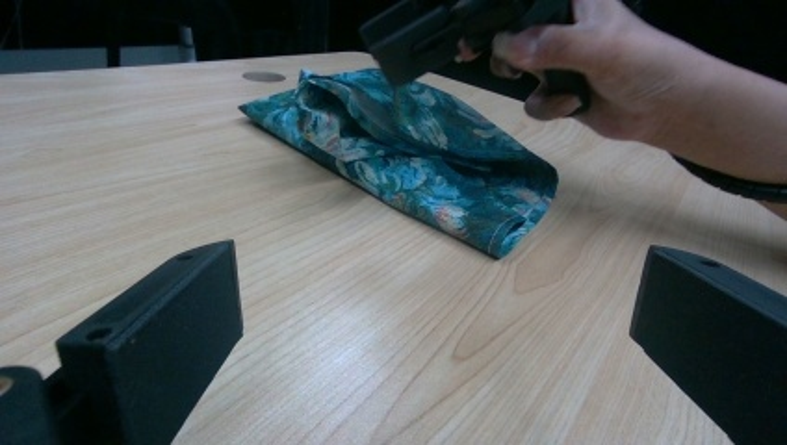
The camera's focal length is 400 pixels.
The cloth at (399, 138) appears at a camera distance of 0.278 m.
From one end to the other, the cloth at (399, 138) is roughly 0.183 m.
